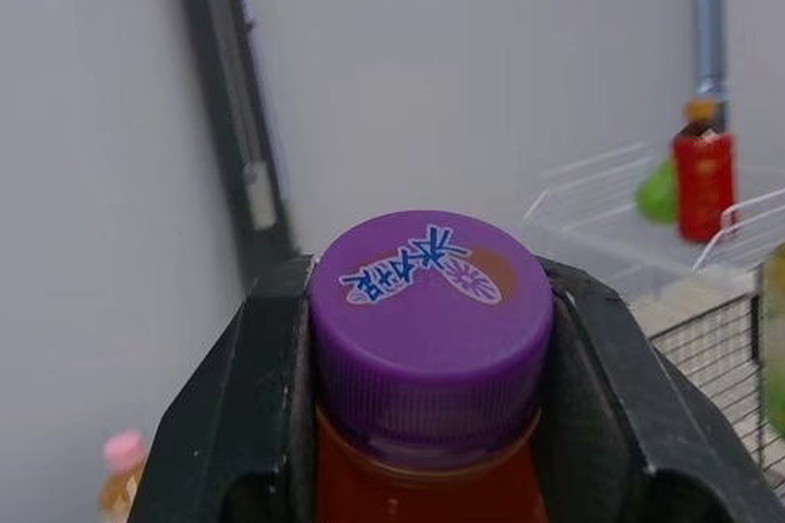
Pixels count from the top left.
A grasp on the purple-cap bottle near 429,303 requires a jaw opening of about 0.03m.
